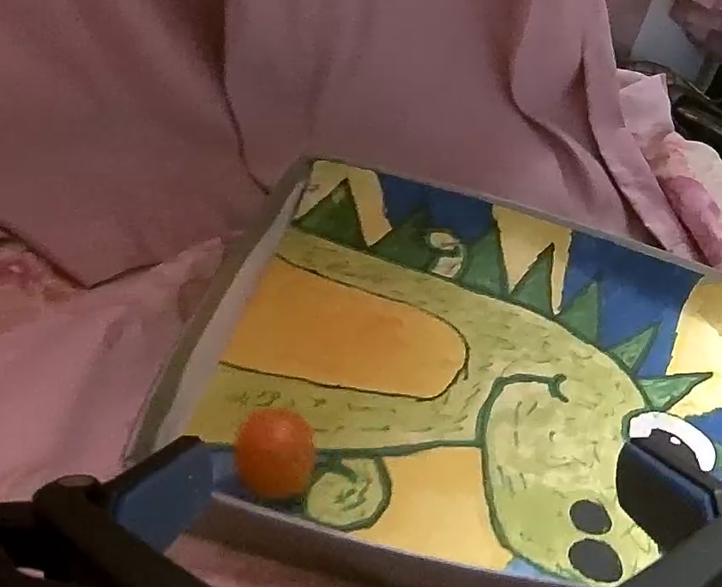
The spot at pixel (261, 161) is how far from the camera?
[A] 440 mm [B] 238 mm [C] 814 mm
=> A
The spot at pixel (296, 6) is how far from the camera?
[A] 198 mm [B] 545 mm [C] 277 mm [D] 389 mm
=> D
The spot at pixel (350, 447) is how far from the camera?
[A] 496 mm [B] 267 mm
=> B
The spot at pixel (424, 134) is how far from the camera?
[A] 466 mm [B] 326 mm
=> A
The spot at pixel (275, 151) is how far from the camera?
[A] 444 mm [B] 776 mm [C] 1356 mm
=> A
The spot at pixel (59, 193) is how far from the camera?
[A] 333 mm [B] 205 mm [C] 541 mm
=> A
